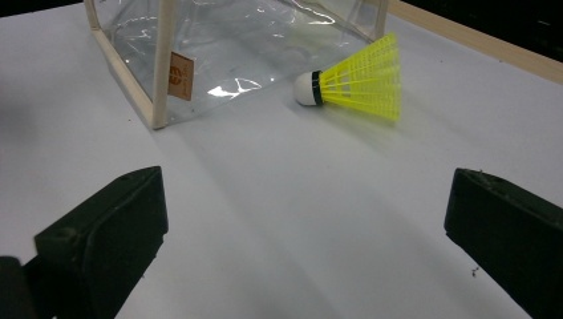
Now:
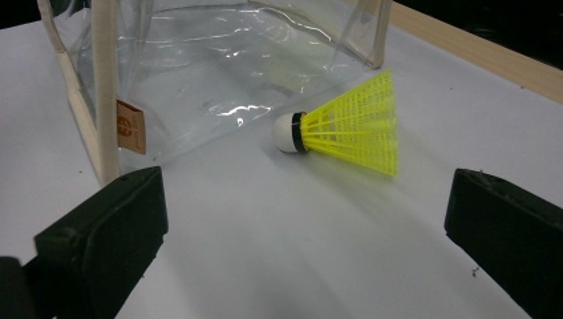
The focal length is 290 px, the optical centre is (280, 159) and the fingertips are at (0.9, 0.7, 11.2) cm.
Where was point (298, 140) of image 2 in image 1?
[317, 92]
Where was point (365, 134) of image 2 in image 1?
[374, 81]
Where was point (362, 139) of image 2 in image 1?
[371, 86]
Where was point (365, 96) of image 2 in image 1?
[374, 51]
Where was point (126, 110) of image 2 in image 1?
[179, 60]
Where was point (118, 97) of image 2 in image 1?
[173, 49]
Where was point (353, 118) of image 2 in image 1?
[364, 69]
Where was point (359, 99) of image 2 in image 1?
[369, 53]
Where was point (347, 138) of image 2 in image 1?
[358, 87]
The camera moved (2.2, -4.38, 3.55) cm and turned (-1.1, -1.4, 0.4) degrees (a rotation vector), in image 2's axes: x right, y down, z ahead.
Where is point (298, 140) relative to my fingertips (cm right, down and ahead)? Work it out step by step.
Match in image 1: (317, 92)
Lens distortion: small
With the camera's turn undone = (317, 92) rotated by (1.1, 1.4, -0.4) degrees = (324, 86)
Parallax in y = 86 - 140 = -54 px
Pixels from centre = 86 - 159 = -73 px
Depth = (focal length * move down - pixels from centre * move ahead) / parallax = (290 * (-4.38) - (-73) * 3.55) / (-54) = (-1270.2 - (-259.15)) / (-54) = -1011.05 / (-54) = 18.7 cm
Right of the camera = (x - centre x) * depth / focal length = (298 - 280) * 18.7 / 290 = 1.2 cm
Down from the camera = (y - centre y) * depth / focal length = (140 - 159) * 18.7 / 290 = -1.2 cm
From the fingertips = (right, down, depth) - fingertips = (1.2, -1.2, 18.7) - (0.9, 0.7, 11.2) = (0.3, -1.9, 7.5) cm
Between the fingers? no
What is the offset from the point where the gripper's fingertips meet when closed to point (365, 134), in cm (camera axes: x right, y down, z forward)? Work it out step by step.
Match in image 1: (374, 81)
Lens distortion: small
With the camera's turn undone = (374, 81) rotated by (1.1, 1.4, -0.4) degrees = (382, 74)
Parallax in y = 74 - 134 = -60 px
Pixels from centre = 74 - 159 = -85 px
Depth = (focal length * move down - pixels from centre * move ahead) / parallax = (290 * (-4.38) - (-85) * 3.55) / (-60) = (-1270.2 - (-301.75)) / (-60) = -968.45 / (-60) = 16.1 cm
Right of the camera = (x - centre x) * depth / focal length = (365 - 280) * 16.1 / 290 = 4.7 cm
Down from the camera = (y - centre y) * depth / focal length = (134 - 159) * 16.1 / 290 = -1.4 cm
From the fingertips = (right, down, depth) - fingertips = (4.7, -1.4, 16.1) - (0.9, 0.7, 11.2) = (3.8, -2.1, 4.9) cm
Between the fingers? no
